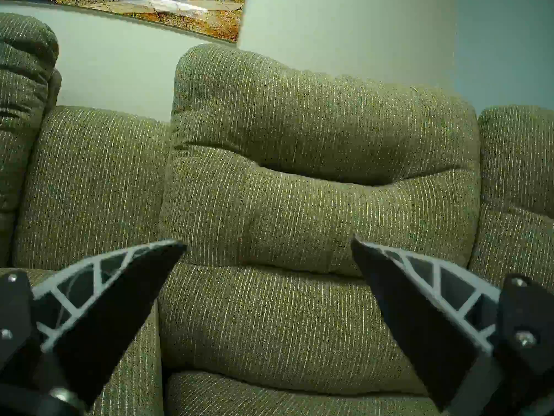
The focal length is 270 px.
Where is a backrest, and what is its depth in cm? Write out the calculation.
Position in the image: (287, 161)
Endpoints: (290, 388), (336, 78)
Span in pixels = sqrt((336 - 290)**2 + (388 - 78)**2) = 313 px
True span ~ 61.1 cm
Depth = focal length * true span / span in pixels = 270 * 61.1 / 313 = 52.7 cm
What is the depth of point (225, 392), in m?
0.41
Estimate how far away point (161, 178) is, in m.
0.60
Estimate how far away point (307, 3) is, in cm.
98.9
